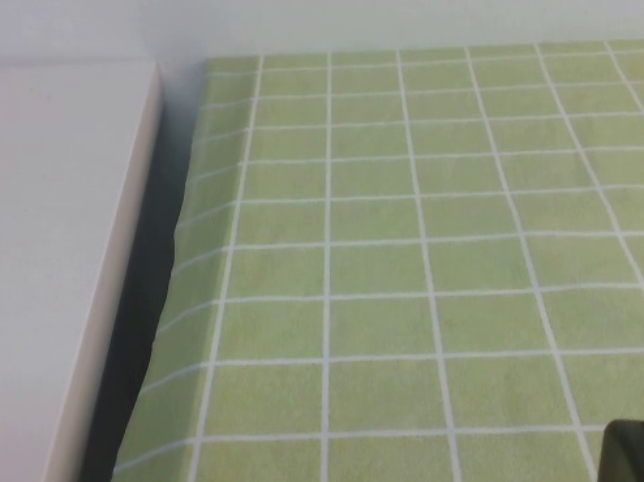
Prompt: Tell me if the point at (334, 207) is beyond 9.4 inches from the camera.
Response: yes

Prompt: Tell me if the point at (214, 401) is beyond 5 inches from the camera.
Response: yes

Prompt: Tell me if the point at (224, 437) is beyond 8 inches from the camera.
Response: yes

Prompt: Tell me if the point at (52, 183) is beyond 34 inches from the camera.
Response: no

Prompt: Tell me if the point at (214, 237) is beyond 7 inches from the camera.
Response: yes

Prompt: Tell me if the point at (295, 70) is beyond 30 inches from the camera.
Response: no

Prompt: In this picture, how far from the camera is the point at (378, 64) in inches?
Response: 22.1 inches

